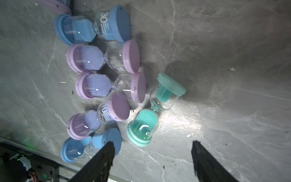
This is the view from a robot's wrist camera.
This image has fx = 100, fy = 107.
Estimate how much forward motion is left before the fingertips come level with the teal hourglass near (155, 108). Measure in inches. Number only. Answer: 2.5
